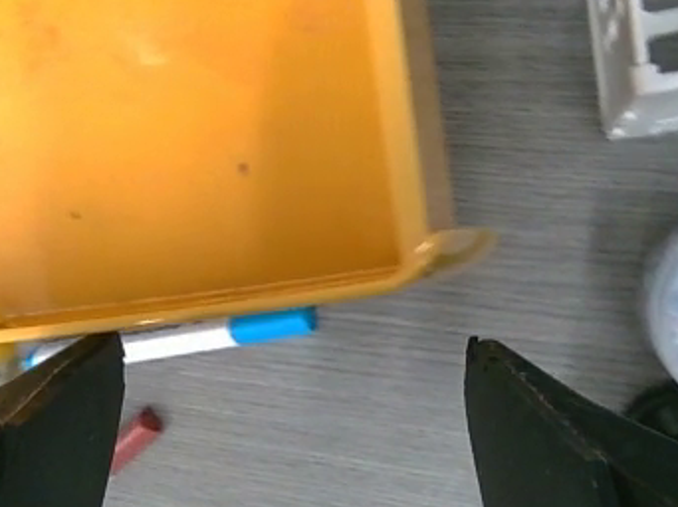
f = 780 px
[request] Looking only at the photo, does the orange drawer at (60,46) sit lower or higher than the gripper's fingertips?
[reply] Higher
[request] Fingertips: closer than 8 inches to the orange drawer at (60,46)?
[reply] Yes
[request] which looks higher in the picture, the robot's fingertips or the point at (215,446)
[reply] The robot's fingertips
